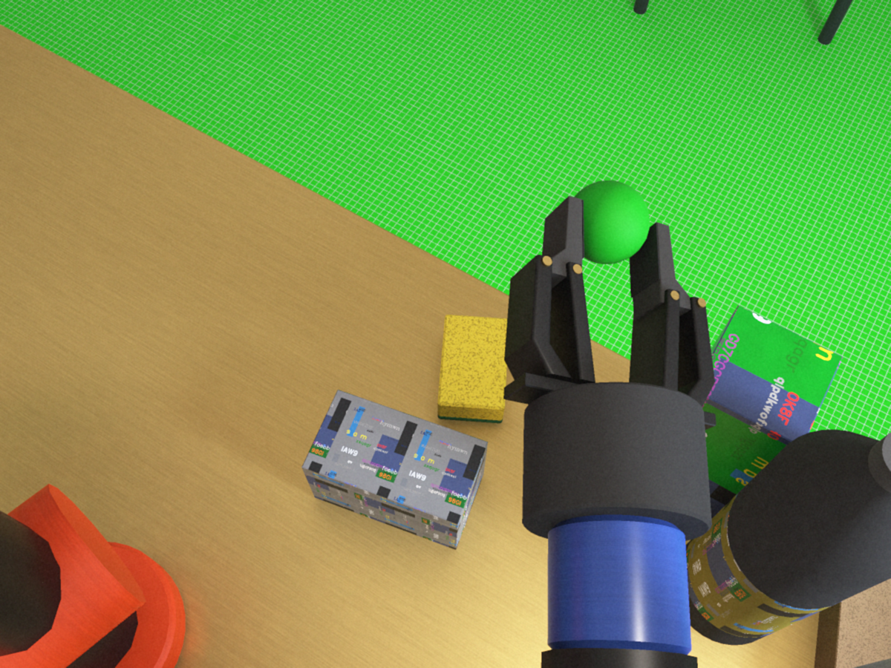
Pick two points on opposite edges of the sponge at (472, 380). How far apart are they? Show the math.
True span ≈ 9.0 cm
Endpoints: (469, 421), (477, 317)
Apparent span = √((477 − 469)² + (421 − 317)²) = 104 px
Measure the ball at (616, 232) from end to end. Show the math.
True span ≈ 3.8 cm
Endpoints: (607, 180), (621, 261)
Apparent span = √((621 − 607)² + (261 − 180)²) = 82 px
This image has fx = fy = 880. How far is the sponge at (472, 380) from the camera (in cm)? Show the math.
Depth = focal length × true span / apparent span = 880 × 9.0 / 104 = 76.2 cm
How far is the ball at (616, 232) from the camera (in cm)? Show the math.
Depth = focal length × true span / apparent span = 880 × 3.8 / 82 = 40.8 cm
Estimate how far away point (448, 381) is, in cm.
74.2
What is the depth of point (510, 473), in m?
0.74
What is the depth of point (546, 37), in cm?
181.0
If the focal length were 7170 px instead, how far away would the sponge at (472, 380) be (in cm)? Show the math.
Depth = focal length × true span / apparent span = 7170 × 9.0 / 104 = 620.5 cm
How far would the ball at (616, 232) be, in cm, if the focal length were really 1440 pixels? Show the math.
Depth = focal length × true span / apparent span = 1440 × 3.8 / 82 = 66.7 cm
